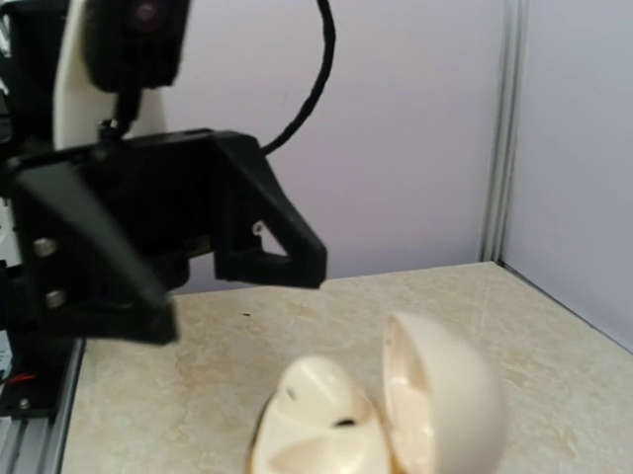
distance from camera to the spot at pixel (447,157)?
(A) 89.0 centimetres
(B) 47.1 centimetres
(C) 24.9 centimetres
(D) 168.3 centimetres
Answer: A
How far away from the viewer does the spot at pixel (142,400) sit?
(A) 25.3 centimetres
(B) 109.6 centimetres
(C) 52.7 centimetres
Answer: C
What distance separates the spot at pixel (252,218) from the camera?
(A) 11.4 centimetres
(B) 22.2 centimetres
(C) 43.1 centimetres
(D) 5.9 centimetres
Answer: B
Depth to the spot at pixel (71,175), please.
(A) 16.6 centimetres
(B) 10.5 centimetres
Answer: A
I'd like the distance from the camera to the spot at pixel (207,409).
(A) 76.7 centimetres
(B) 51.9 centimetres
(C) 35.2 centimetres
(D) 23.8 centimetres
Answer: B
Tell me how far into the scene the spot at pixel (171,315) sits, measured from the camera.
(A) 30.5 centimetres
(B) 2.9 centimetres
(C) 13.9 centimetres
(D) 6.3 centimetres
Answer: C
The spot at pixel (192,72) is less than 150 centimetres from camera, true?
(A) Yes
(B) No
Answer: A
